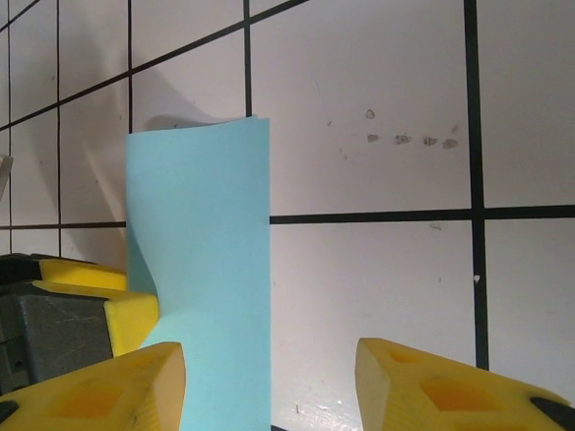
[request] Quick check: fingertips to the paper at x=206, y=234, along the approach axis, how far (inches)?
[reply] Around 4.6 in
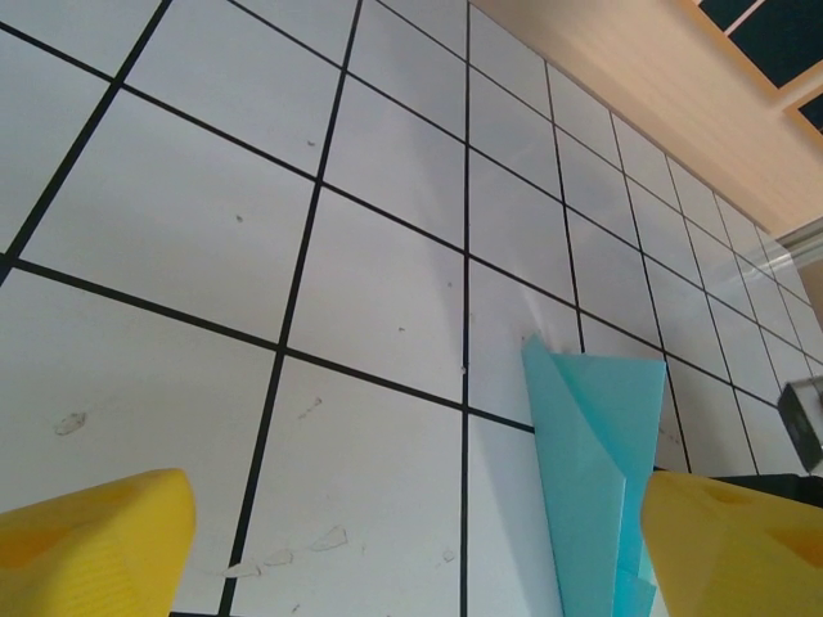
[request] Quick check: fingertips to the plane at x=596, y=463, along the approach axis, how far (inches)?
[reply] Around 4.8 in
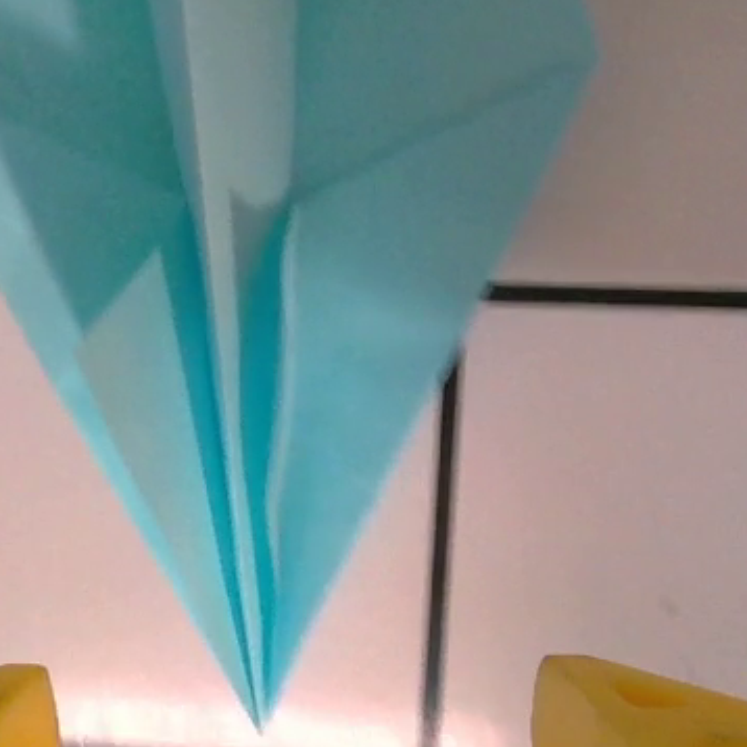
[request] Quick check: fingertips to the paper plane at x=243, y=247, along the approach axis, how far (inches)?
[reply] Around 2.9 in
